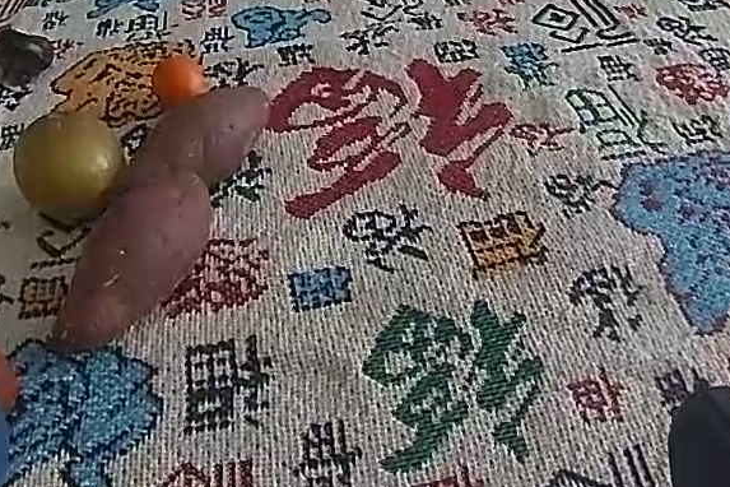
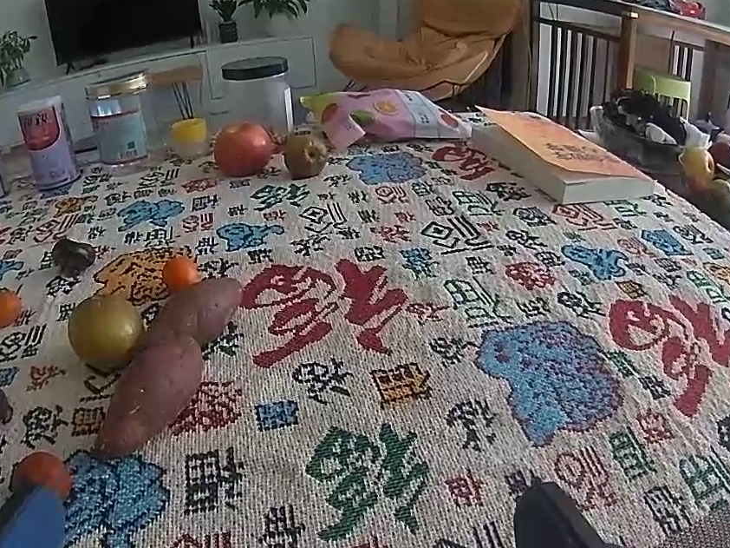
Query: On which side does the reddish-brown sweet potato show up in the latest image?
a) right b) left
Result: b
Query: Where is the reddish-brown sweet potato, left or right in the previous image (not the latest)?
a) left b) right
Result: a
